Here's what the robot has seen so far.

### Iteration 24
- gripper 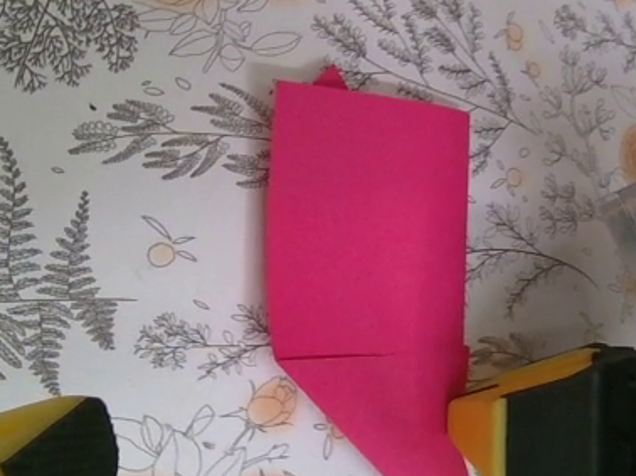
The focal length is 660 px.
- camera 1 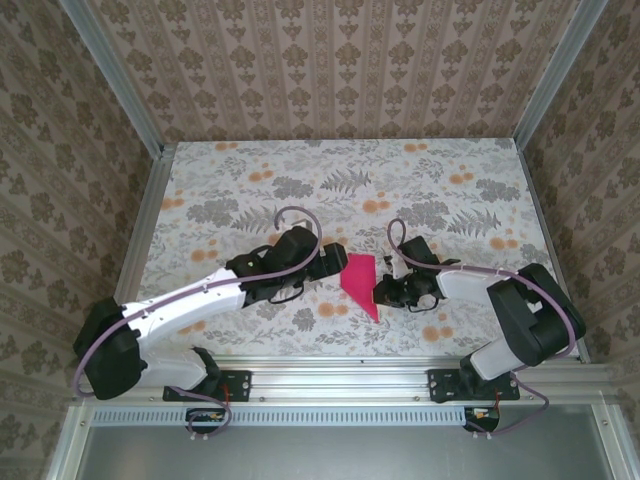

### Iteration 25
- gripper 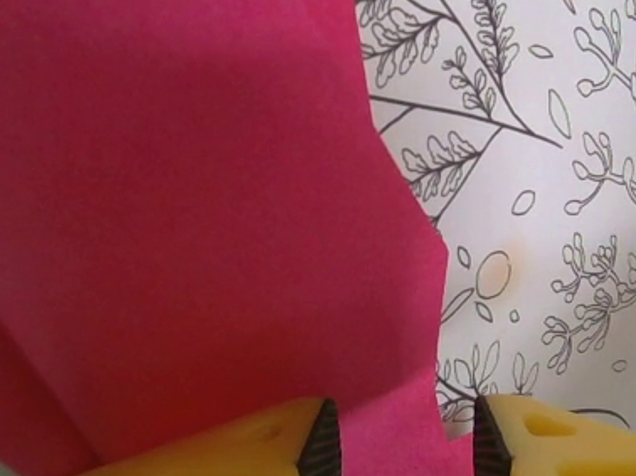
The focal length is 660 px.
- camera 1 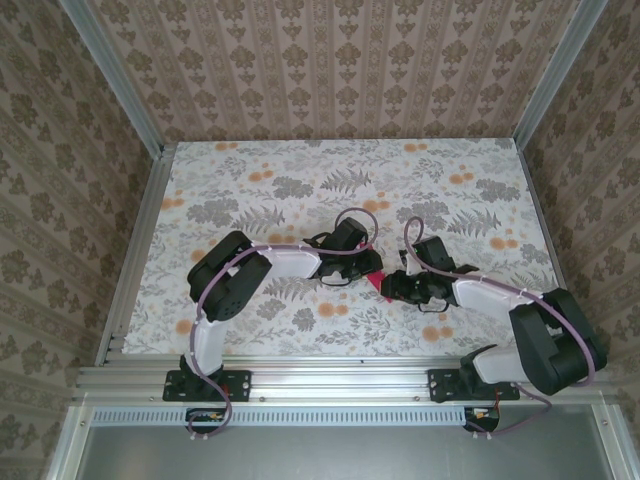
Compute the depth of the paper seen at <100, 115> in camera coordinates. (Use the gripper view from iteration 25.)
Approx. 6.7 centimeters.
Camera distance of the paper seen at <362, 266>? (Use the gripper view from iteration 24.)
Approx. 24.7 centimeters.

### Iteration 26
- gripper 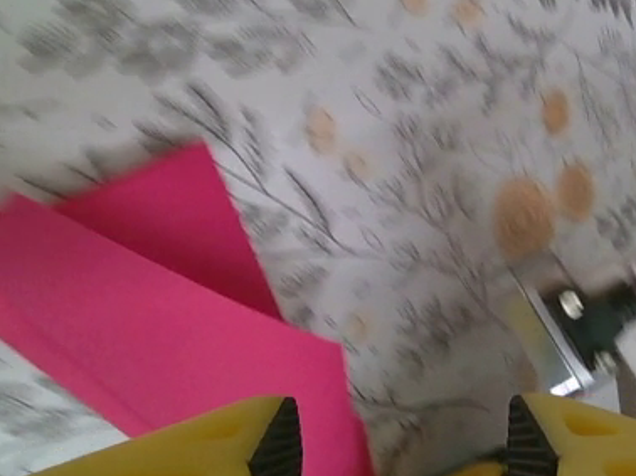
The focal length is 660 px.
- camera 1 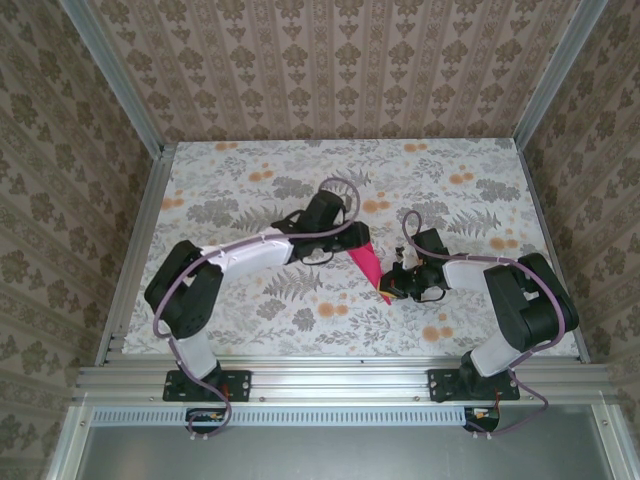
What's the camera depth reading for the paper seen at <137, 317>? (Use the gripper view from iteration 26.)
Approx. 17.6 centimeters.
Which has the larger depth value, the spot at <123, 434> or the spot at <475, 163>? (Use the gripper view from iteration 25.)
The spot at <475, 163>.
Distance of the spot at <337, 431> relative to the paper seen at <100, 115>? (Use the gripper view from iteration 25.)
Approx. 5.4 centimeters.
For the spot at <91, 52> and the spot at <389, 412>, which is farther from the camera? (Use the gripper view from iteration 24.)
The spot at <389, 412>.
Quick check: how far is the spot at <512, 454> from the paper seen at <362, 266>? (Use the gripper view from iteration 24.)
Approx. 8.6 centimeters.
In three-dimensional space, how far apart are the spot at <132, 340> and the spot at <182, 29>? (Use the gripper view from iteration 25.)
Approx. 3.4 centimeters.
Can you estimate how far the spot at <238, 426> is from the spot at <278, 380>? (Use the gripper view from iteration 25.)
Approx. 0.8 centimeters.
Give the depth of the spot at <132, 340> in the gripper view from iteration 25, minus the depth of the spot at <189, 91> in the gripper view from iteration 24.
-15.2 centimeters.
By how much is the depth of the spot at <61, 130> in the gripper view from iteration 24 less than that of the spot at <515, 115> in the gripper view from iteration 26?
6.1 centimeters.
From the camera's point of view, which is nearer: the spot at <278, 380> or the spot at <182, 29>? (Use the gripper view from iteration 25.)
The spot at <182, 29>.
